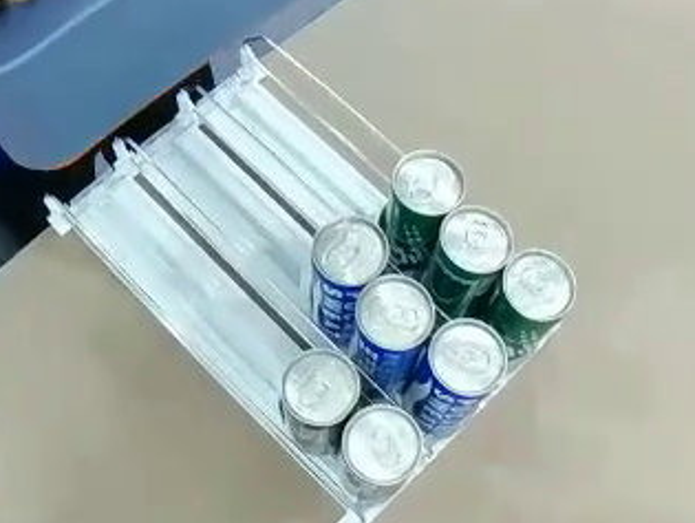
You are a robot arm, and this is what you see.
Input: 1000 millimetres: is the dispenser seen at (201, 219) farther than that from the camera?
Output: no
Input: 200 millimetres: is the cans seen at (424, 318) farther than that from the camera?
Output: yes
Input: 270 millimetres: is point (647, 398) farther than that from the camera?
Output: yes
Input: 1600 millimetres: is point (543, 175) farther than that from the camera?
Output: no
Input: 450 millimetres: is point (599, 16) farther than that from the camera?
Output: yes
